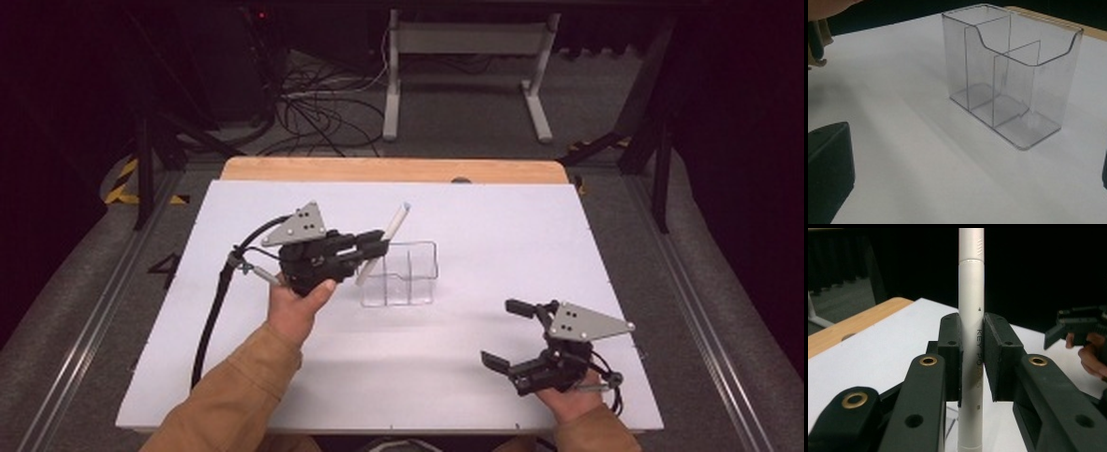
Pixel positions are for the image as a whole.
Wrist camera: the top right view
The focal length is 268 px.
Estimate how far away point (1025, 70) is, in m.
0.203
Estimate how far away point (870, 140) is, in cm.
27.4
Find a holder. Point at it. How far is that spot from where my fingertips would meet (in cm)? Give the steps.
Where the fingertips would meet: at (969, 135), depth ≈ 11.2 cm
Holder: at (1012, 71), depth ≈ 21.4 cm
Ahead = object depth − fingertip depth = 21.4 − 11.2 = 10.2 cm
Right of the fingertips ≈ 4.3 cm
Down from the fingertips ≈ -4.3 cm
Total distance = √(ahead² + right² + down²) = √(10.2² + 4.3² + (-4.3)²) = 11.9 cm
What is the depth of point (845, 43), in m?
0.516
